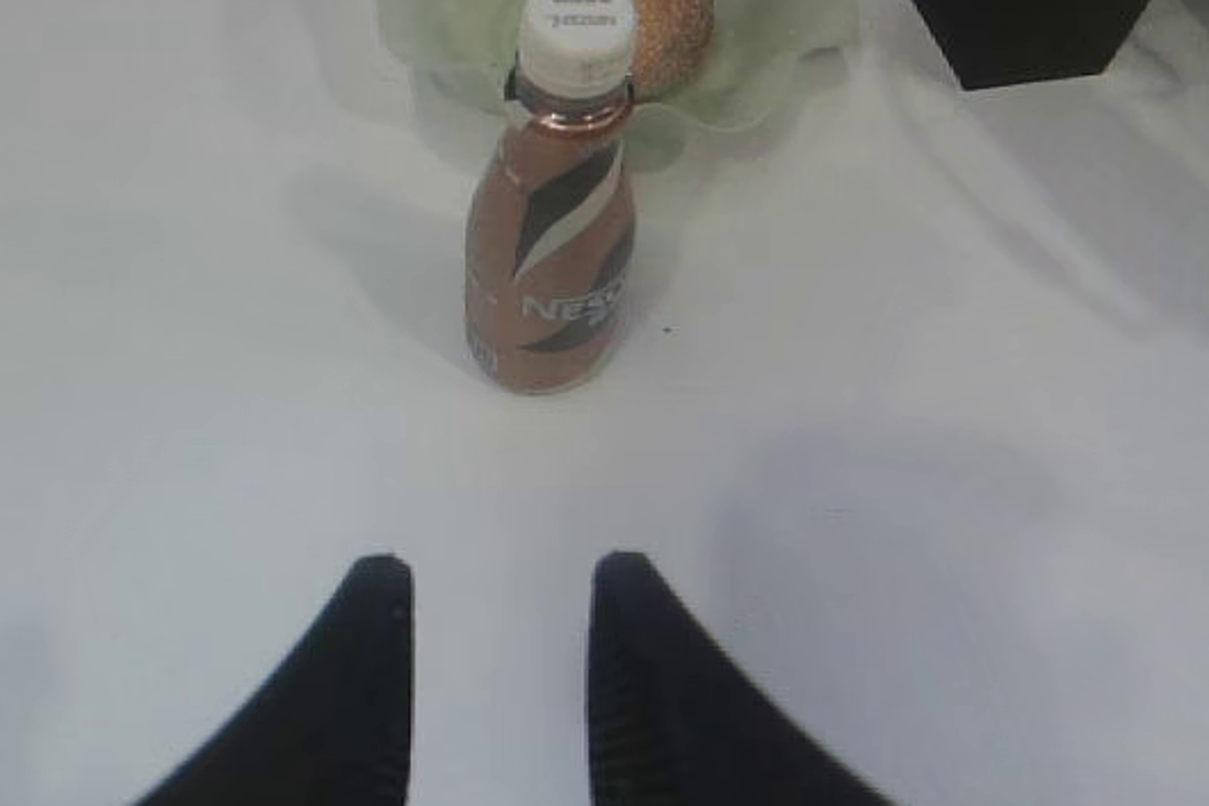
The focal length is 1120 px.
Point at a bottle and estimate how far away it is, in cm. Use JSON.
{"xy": [553, 218], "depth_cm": 34.6}
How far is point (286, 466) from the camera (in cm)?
40.9
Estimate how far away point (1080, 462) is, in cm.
41.7
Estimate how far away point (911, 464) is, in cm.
41.5
